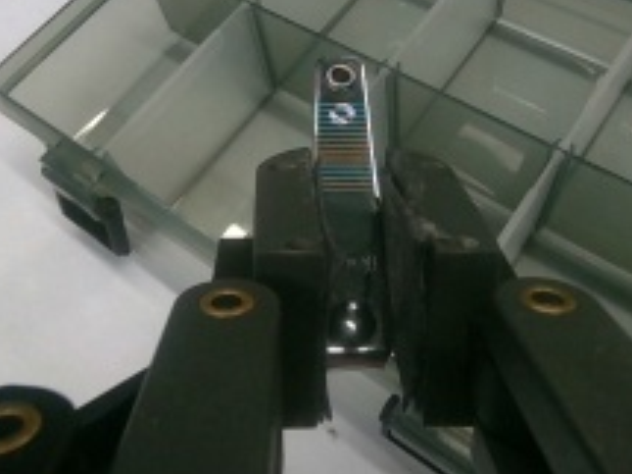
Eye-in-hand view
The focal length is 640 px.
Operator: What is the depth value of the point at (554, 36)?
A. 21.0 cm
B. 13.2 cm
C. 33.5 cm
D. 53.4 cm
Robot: A
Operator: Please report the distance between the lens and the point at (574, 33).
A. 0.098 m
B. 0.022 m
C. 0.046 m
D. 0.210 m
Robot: D
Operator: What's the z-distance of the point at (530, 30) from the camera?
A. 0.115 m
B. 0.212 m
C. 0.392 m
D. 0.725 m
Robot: B
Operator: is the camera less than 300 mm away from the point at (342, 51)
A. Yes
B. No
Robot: A
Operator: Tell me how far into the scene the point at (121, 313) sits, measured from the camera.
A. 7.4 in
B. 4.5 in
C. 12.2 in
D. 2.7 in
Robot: A
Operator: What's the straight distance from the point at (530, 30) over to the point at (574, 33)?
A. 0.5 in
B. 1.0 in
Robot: A
